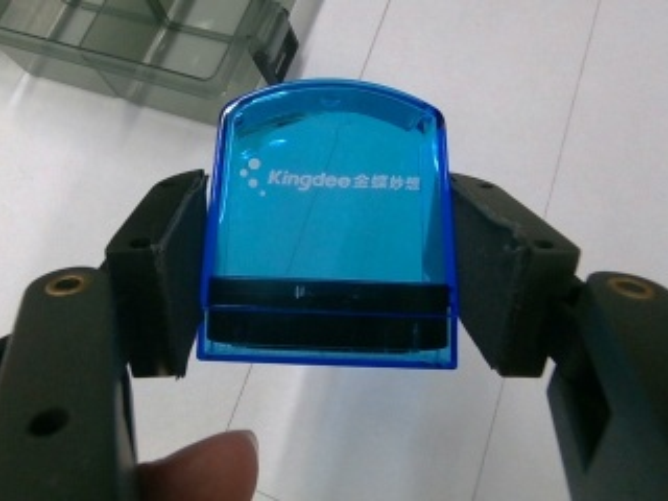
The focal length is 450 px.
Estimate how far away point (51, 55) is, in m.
0.203
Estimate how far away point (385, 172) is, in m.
0.098
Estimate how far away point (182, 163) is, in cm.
21.6
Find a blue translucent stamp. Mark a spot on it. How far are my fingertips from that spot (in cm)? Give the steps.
Where the fingertips would meet: pixel (312, 231), depth ≈ 10.8 cm
Blue translucent stamp: pixel (326, 291), depth ≈ 9.3 cm
Ahead = object depth − fingertip depth = 9.3 − 10.8 = -1.5 cm
Right of the fingertips ≈ 0.2 cm
Down from the fingertips ≈ 1.3 cm
Total distance = √(ahead² + right² + down²) = √((-1.5)² + 0.2² + 1.3²) = 2.0 cm
